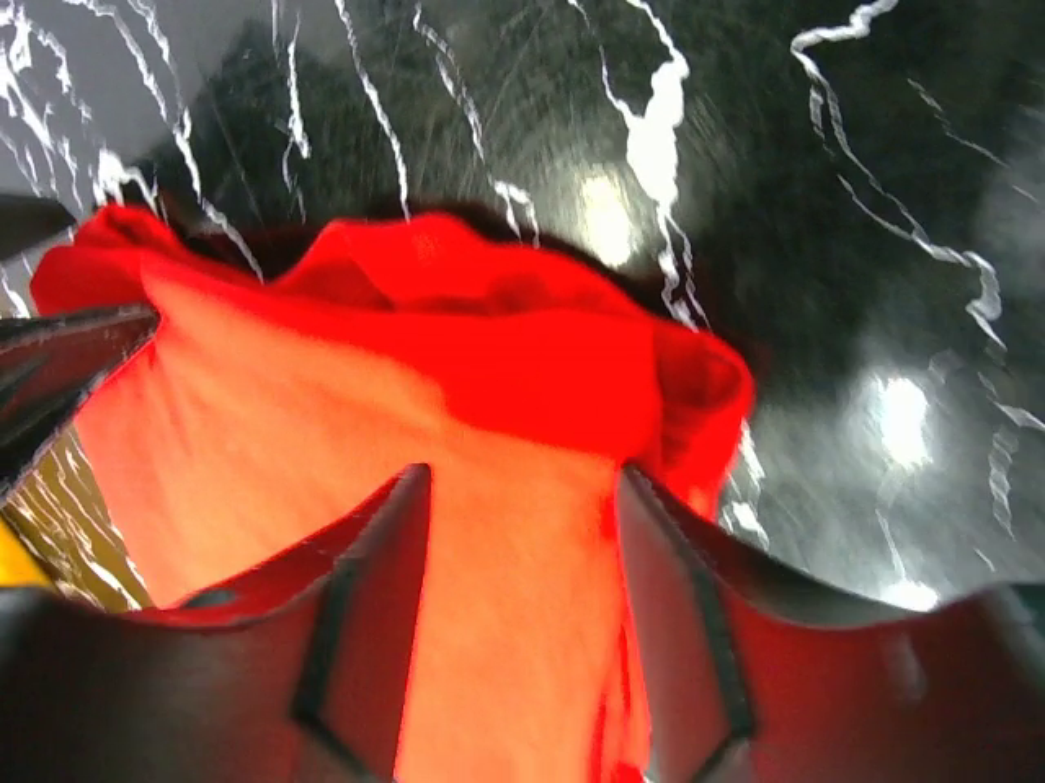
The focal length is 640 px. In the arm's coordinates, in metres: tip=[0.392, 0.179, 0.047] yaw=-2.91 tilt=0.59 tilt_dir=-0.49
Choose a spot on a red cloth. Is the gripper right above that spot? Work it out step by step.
Red cloth: at (492, 374)
Where the gripper would land: (534, 466)
Gap right in the picture ≈ -0.014 m
Gap up in the picture ≈ 0.019 m
Picture right, in the arm's axes = (cos(yaw), sin(yaw)) = (cos(-2.91), sin(-2.91)) = (-0.973, -0.230)
Picture up, in the arm's axes = (-sin(yaw), cos(yaw)) = (0.230, -0.973)
Move = gap right * picture right + gap up * picture up = -0.014 * (-0.973, -0.230) + 0.019 * (0.230, -0.973) = (0.018, -0.015) m
New position = tip + move = (0.392, 0.179) + (0.018, -0.015) = (0.410, 0.164) m
Length of the move = sqrt(0.018^2 + (-0.015)^2) = 0.023 m
Lined up (within 0.02 m)? 0.023 >= 0.02, so no
